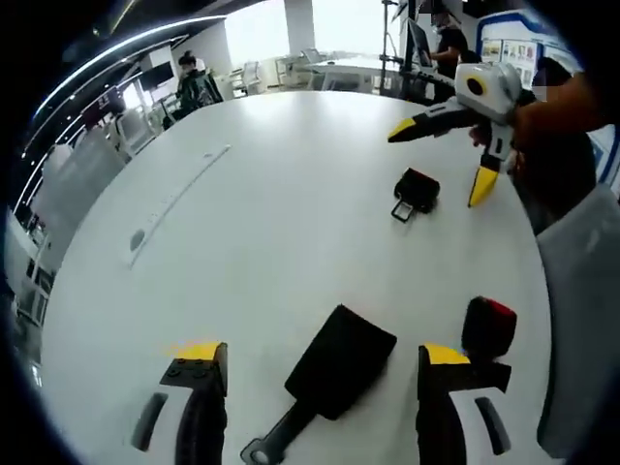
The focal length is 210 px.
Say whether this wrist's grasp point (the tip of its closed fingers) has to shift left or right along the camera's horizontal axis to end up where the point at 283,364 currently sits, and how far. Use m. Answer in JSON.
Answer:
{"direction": "left", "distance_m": 0.033}

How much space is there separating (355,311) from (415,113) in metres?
0.53

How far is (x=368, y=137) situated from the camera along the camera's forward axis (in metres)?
0.33

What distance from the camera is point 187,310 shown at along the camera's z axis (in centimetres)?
17.1

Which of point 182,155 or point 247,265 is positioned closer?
point 247,265

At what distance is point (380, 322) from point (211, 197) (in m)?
0.27

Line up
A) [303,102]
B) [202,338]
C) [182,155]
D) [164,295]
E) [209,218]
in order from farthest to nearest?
[303,102] → [182,155] → [209,218] → [164,295] → [202,338]

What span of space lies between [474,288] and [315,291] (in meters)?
0.16

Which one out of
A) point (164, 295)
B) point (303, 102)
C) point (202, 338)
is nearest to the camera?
point (202, 338)

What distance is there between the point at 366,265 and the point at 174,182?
0.37 m

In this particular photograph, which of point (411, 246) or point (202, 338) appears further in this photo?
point (411, 246)

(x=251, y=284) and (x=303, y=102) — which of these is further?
(x=303, y=102)

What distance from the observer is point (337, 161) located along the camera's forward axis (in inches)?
11.14

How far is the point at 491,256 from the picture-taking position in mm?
180

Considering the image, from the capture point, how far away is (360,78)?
1637mm

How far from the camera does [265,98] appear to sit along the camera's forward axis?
56.8cm

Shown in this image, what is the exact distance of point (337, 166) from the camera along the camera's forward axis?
0.28 metres

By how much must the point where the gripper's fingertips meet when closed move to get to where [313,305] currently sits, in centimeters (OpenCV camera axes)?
(-0.9, -0.9, 5.4)

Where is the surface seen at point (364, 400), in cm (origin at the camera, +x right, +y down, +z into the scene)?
(3.4, 11.7, 12.2)

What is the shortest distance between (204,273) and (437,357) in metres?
0.22

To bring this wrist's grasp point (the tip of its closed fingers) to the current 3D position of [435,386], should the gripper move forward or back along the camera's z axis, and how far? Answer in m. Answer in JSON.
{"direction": "back", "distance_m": 0.056}

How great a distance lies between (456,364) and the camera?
2.69 inches

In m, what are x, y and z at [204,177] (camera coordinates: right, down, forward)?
(-0.196, -0.119, 0.295)

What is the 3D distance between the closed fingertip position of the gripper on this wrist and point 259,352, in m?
0.07

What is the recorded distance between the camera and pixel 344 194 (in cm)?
24.2

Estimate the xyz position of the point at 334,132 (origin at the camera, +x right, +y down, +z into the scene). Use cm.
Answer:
(2.7, -21.8, 34.3)

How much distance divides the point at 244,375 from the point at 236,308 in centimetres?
6.2
